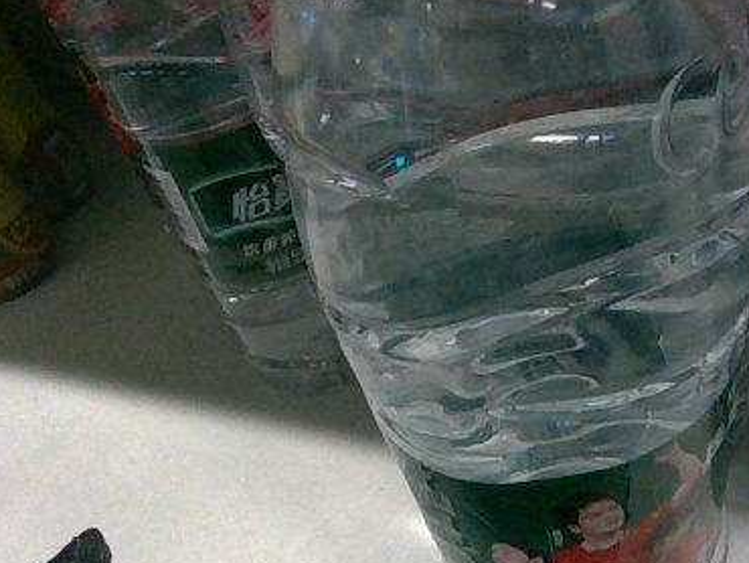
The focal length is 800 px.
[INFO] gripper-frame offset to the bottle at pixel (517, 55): right 0.7 centimeters, up 5.7 centimeters, forward 1.3 centimeters
